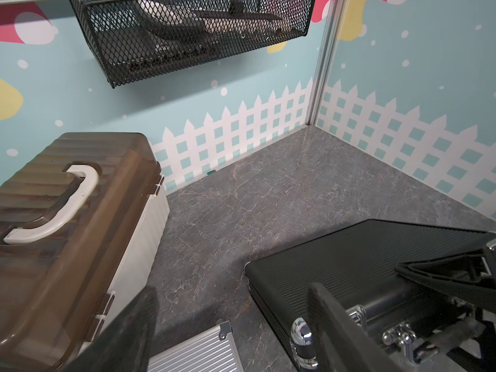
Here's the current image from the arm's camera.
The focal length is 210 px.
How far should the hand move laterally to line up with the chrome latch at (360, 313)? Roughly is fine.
0.13 m right
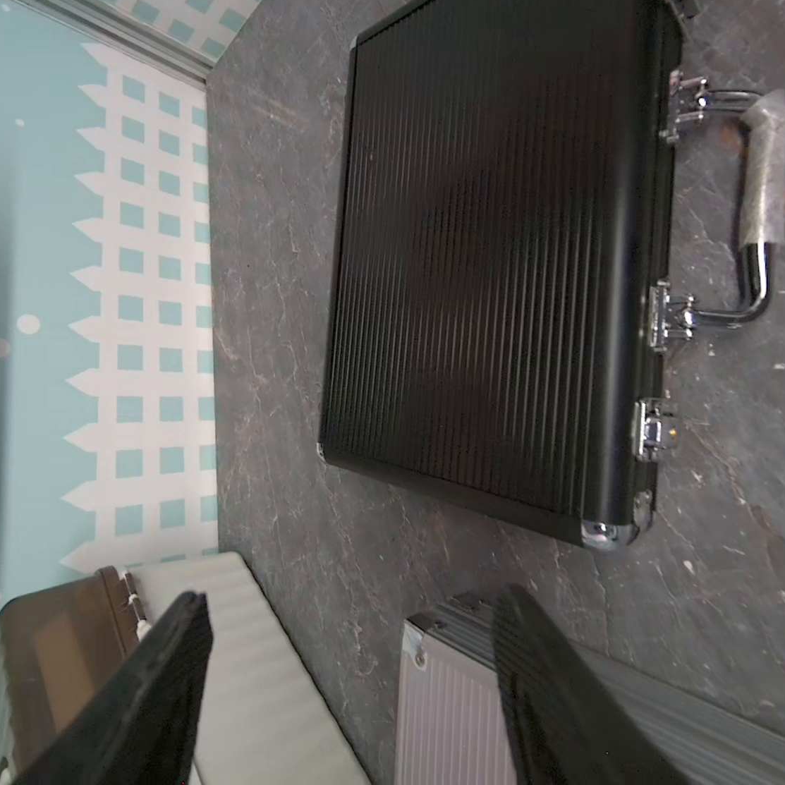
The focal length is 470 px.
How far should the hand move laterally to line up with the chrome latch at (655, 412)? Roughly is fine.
0.14 m right
